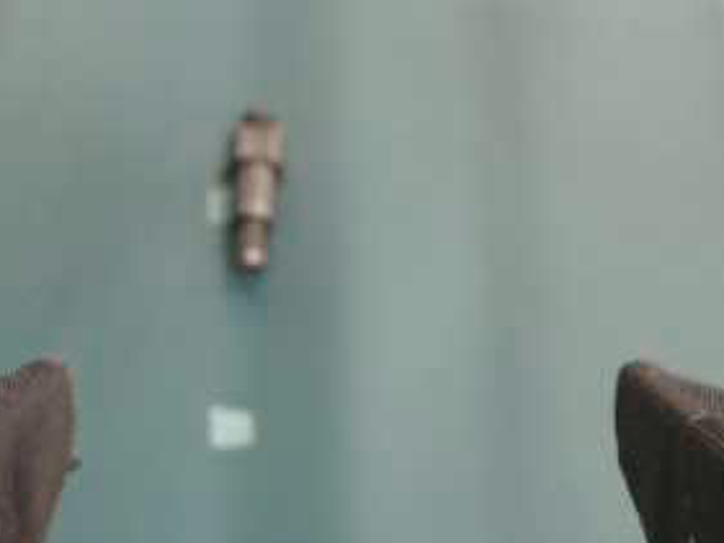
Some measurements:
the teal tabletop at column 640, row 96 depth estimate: 22.2 inches
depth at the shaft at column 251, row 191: 19.7 inches
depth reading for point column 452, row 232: 20.2 inches
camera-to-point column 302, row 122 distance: 21.3 inches
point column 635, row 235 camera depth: 20.4 inches
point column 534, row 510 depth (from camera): 17.6 inches
